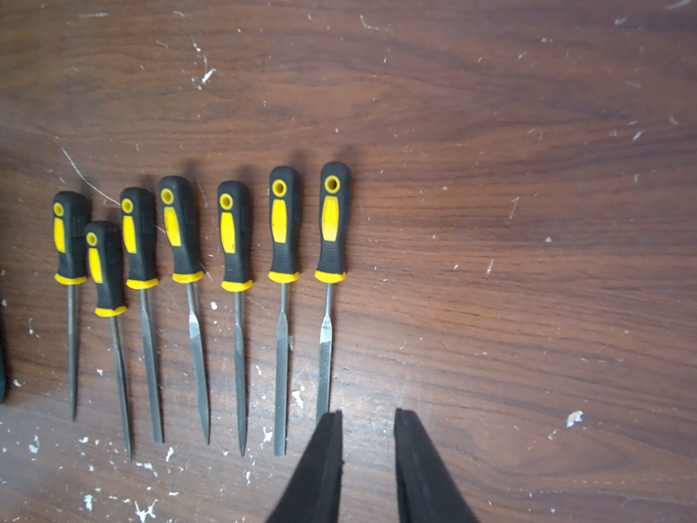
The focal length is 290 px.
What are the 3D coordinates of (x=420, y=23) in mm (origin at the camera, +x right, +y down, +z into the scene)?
(38, -115, 152)

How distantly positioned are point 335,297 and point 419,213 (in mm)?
66

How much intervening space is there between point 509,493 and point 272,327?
0.540 ft

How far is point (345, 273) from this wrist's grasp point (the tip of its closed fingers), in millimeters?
90

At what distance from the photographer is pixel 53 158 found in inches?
8.44

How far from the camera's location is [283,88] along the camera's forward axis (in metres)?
0.172

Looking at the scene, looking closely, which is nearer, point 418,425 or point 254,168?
point 418,425

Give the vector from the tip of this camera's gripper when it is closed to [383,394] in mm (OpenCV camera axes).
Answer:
(19, 23, 81)

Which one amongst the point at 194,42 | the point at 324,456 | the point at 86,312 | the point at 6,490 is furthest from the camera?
the point at 6,490

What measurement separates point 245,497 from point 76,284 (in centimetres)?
19.0

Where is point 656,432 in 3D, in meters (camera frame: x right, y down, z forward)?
(0.157, 0.082, 0.147)

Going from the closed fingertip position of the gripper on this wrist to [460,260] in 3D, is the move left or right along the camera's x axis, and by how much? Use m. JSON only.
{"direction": "right", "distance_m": 0.059}

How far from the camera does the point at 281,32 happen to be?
0.169m

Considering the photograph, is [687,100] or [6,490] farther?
[6,490]

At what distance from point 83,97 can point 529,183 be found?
0.942 ft

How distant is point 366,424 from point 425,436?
0.117 m

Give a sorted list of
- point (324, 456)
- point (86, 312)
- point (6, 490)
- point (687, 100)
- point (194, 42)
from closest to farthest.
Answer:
point (324, 456) < point (687, 100) < point (194, 42) < point (86, 312) < point (6, 490)

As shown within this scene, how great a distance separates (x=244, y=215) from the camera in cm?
17.4

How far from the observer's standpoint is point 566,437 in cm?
15.6

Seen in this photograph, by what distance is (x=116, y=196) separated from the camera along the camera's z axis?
205 mm

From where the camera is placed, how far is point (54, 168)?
0.705 feet

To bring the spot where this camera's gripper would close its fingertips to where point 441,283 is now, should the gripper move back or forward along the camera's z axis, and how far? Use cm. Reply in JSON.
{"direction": "forward", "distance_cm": 6.7}

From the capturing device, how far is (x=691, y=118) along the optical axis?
5.18 inches

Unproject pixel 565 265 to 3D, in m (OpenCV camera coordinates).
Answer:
(0.111, 0.002, 0.148)

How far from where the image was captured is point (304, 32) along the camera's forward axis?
0.544 feet

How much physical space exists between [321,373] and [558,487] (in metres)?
0.143

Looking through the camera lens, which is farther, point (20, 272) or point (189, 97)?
point (20, 272)
